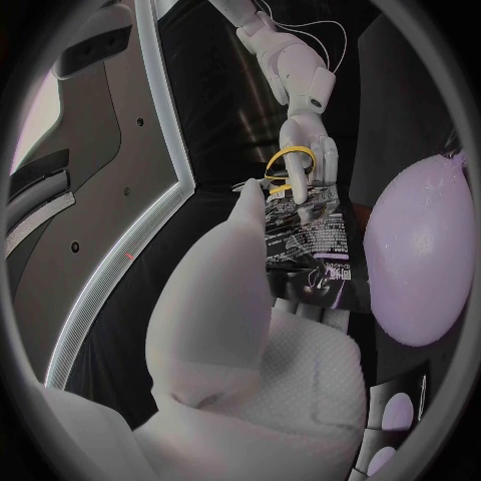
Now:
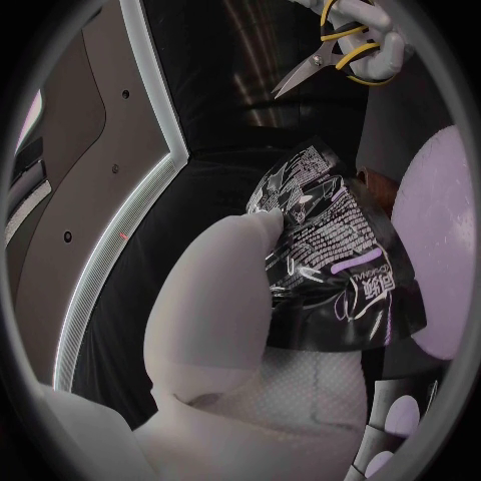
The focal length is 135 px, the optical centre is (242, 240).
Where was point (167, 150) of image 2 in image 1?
[176, 180]
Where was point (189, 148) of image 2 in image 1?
[196, 179]
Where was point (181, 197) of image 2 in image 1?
[188, 225]
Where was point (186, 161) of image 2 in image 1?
[193, 191]
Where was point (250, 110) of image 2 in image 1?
[254, 147]
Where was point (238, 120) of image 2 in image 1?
[243, 156]
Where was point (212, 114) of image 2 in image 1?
[219, 149]
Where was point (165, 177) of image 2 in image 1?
[173, 205]
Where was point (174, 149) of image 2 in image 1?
[182, 179]
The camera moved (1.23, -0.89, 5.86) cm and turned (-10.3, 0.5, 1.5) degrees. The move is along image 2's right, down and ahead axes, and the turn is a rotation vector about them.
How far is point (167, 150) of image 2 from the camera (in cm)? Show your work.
In image 1: (176, 180)
Lens distortion: too large to triangulate
Depth by eye ~ 126.3 cm
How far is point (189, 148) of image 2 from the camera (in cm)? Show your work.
In image 1: (196, 179)
Lens distortion: too large to triangulate
Depth by eye ~ 145.7 cm
